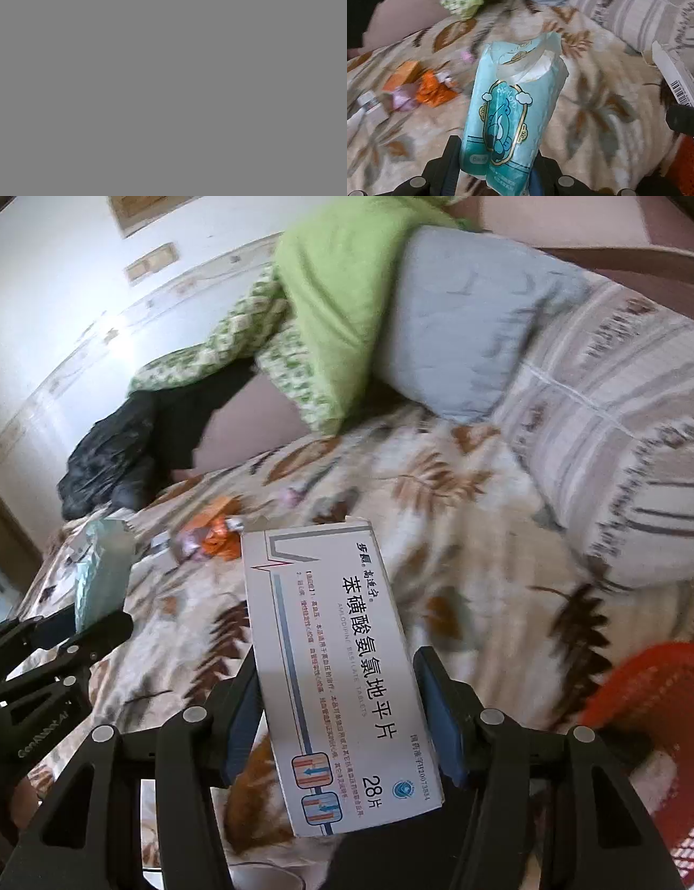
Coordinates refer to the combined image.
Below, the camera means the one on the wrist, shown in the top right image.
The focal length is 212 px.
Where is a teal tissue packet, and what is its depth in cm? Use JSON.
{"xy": [510, 112], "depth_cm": 9.5}
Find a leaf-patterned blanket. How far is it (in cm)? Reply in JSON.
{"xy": [596, 119], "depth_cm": 27.1}
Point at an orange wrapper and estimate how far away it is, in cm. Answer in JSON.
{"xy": [435, 89], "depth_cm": 35.1}
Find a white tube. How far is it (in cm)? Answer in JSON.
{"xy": [347, 133], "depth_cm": 32.7}
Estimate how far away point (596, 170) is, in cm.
22.2
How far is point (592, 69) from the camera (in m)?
0.342
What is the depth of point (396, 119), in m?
0.361
